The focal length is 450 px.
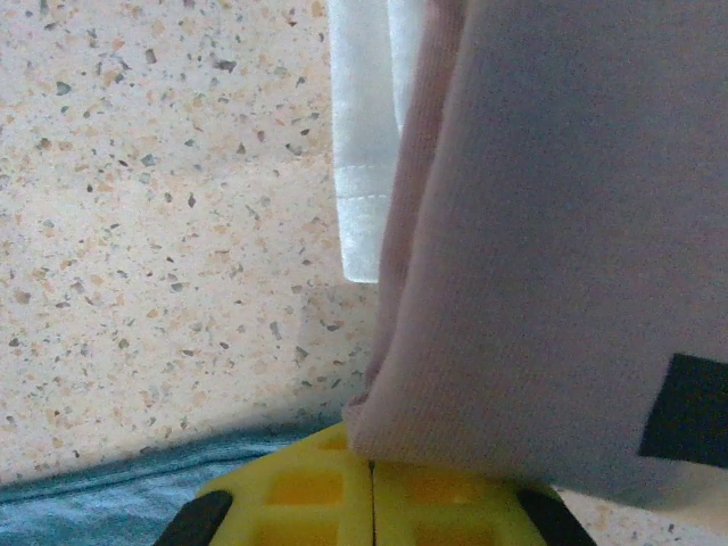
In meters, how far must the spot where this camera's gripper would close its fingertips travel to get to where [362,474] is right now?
0.025

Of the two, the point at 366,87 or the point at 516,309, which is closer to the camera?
the point at 516,309

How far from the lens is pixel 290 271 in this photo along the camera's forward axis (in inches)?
4.30

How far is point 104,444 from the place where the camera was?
0.397 feet

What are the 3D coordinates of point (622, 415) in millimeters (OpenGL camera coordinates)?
(36, -19, -62)

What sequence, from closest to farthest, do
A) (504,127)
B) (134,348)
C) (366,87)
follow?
(504,127) < (366,87) < (134,348)

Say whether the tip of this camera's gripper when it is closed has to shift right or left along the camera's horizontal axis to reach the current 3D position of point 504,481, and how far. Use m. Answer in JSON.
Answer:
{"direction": "right", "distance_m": 0.019}

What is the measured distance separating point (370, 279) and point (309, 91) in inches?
1.79

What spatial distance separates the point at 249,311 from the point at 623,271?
0.083 meters

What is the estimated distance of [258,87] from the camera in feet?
0.336

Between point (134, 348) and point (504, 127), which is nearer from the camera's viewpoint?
point (504, 127)

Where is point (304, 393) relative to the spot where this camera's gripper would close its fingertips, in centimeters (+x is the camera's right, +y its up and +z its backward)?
(-1.7, 0.5, -2.1)

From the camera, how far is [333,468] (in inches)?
2.80

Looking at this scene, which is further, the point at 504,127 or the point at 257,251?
the point at 257,251

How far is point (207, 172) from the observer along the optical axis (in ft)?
0.350

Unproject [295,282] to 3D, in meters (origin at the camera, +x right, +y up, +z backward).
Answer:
(-0.017, -0.001, -0.110)

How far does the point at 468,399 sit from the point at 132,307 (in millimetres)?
91

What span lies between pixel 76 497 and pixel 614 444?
0.137 m

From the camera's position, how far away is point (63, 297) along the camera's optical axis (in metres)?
0.115

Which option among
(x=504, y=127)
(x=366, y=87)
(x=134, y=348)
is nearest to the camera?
(x=504, y=127)

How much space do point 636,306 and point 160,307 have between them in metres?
0.104

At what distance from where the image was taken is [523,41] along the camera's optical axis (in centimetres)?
5.6

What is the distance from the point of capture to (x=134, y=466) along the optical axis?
12.1 centimetres

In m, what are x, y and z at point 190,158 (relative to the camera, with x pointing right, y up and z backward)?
(-0.042, 0.029, -0.106)

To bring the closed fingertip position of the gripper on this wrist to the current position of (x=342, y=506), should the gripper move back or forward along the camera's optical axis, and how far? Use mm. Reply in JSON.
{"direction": "back", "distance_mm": 33}

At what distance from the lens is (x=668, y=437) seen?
6.2 centimetres

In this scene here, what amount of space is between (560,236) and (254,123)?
0.246ft
